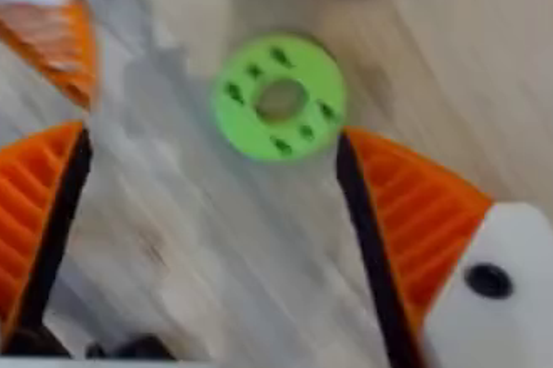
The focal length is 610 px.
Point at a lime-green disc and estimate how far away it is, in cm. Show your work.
Location: (280, 62)
Opposite edges: (211, 97), (346, 97)
Size in pixels = 346 - 211 = 135 px
True size ≈ 9.1 cm
Depth = focal length · true size / size in pixels = 610 · 9.1 / 135 = 41.1 cm
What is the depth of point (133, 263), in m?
0.479
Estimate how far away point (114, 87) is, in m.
0.439
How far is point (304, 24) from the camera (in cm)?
42.1
